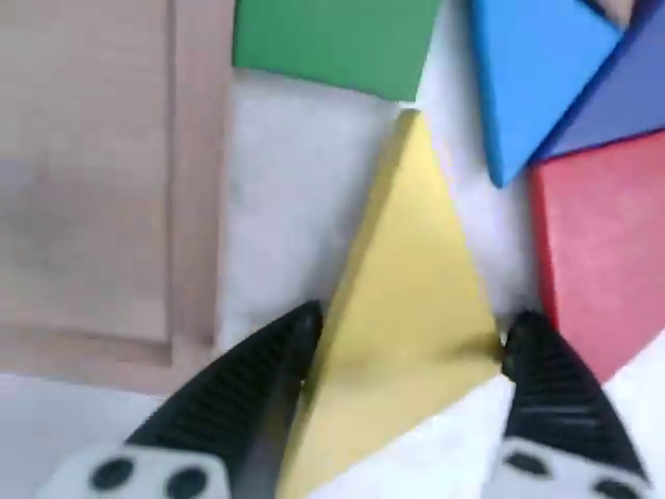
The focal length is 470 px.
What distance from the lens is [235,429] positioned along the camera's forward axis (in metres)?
0.087

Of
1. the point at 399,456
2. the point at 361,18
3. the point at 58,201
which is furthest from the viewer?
the point at 399,456

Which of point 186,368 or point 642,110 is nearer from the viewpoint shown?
point 642,110

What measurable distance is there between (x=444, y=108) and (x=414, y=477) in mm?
117

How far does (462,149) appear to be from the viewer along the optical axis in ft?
0.352

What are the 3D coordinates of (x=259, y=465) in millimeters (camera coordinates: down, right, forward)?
(41, -13, 88)

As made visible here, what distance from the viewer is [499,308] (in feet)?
0.410

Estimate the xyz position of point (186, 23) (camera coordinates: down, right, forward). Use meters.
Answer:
(-0.044, -0.028, 0.096)

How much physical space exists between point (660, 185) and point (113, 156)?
120 millimetres

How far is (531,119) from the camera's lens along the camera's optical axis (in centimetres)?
9.8

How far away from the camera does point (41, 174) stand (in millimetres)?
110

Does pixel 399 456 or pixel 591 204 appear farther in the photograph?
pixel 399 456

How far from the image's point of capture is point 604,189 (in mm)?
102

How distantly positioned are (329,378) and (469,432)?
58 mm

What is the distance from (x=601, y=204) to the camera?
10.4 cm

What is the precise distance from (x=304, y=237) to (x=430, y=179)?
3.7cm

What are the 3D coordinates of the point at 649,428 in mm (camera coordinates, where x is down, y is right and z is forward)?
(55, 96, 139)

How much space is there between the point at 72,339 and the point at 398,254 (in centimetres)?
9.2

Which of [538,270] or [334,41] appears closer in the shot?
[334,41]

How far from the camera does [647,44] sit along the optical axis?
90 millimetres

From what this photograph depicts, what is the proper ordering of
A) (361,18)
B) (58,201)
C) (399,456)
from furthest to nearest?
(399,456), (58,201), (361,18)

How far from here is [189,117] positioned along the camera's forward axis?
10.5 cm

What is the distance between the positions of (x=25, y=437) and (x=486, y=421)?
143 millimetres
